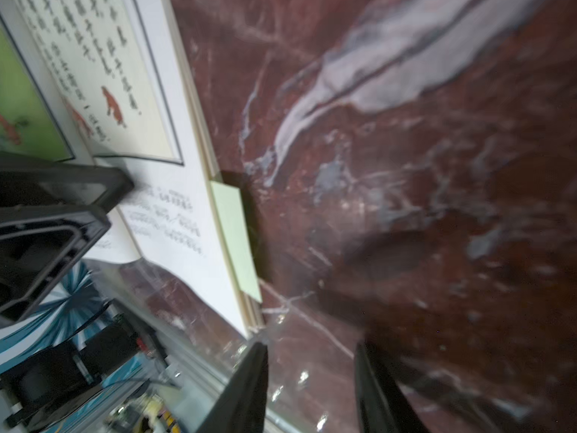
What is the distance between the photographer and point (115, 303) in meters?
0.513

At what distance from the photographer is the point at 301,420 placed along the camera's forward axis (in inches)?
6.76

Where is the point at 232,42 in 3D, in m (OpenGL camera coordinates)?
(-0.016, 0.047, -0.074)

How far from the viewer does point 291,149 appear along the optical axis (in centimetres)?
7.7

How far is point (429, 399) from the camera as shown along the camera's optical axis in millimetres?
84

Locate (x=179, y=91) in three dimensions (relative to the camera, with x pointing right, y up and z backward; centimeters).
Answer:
(-4.0, 4.4, -9.8)

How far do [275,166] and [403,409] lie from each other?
0.238 ft

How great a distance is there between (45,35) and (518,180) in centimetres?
22.9

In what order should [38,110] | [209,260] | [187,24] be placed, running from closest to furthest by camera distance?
[187,24]
[209,260]
[38,110]

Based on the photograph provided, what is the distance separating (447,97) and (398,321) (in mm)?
62

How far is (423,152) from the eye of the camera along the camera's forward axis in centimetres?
5.2

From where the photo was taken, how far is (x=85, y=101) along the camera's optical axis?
16.3cm

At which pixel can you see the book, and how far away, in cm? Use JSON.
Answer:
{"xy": [190, 263], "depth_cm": 17.1}

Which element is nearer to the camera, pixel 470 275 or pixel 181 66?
pixel 470 275

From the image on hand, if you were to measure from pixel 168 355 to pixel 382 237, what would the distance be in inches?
16.72

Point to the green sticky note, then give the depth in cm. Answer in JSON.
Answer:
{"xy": [236, 238], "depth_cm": 11.9}

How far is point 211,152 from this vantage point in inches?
4.07

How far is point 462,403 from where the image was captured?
0.247 feet

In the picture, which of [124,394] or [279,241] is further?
[124,394]
